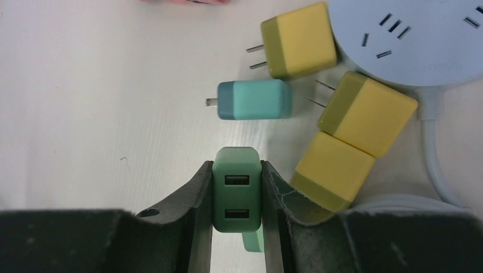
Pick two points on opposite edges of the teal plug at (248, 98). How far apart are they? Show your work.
True size ≈ 2.5 cm
Endpoints: (248, 80), (249, 119)
Size in the image = √((249 − 248)² + (119 − 80)²) = 39 px
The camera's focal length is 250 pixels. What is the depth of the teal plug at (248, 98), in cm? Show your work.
Depth = focal length × true size ÷ size in the image = 250 × 2.5 ÷ 39 = 16.0 cm
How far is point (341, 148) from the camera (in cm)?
15.3
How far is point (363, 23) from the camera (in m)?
0.142
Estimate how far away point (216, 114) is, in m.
0.218
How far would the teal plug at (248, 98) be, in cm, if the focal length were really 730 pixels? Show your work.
Depth = focal length × true size ÷ size in the image = 730 × 2.5 ÷ 39 = 46.8 cm
